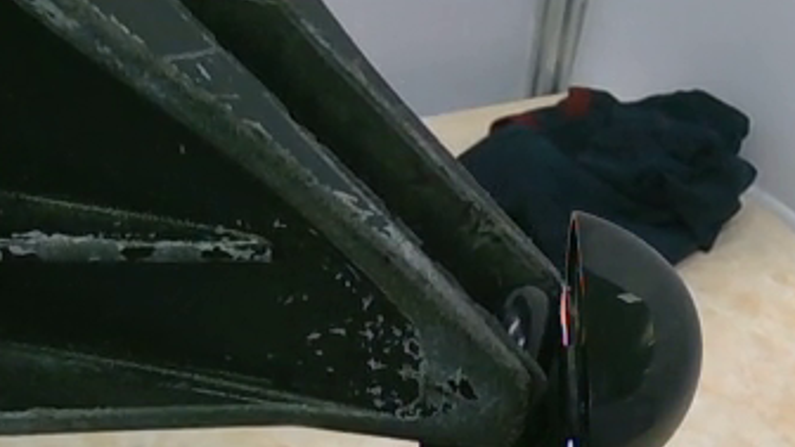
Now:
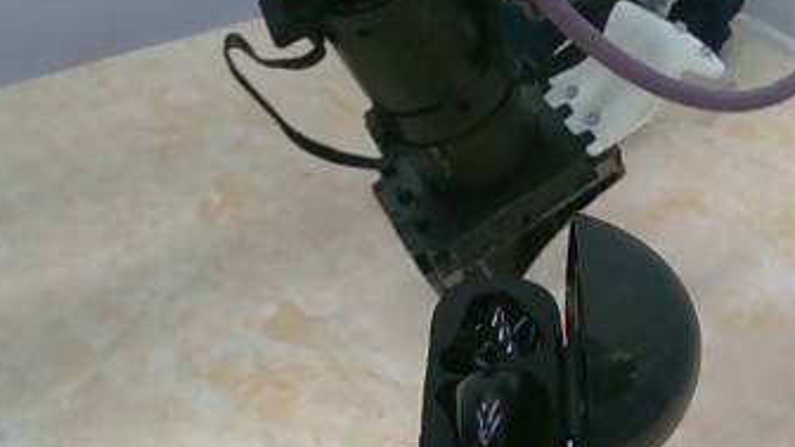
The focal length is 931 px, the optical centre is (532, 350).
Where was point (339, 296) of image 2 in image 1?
out of view
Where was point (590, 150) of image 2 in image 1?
hidden
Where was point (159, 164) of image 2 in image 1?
hidden
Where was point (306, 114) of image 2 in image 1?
hidden
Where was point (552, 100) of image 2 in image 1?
hidden
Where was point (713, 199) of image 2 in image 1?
[714, 376]
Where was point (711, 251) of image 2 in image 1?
[709, 431]
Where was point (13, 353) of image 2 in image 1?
out of view
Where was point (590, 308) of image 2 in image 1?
moved
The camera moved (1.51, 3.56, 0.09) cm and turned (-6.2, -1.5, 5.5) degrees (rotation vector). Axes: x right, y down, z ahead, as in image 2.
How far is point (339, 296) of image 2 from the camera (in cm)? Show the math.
In image 1: out of view, so can't triangulate
Estimated depth ≈ 49.4 cm
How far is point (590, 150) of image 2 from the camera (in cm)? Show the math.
In image 1: hidden, so can't triangulate
Estimated depth ≈ 38.2 cm
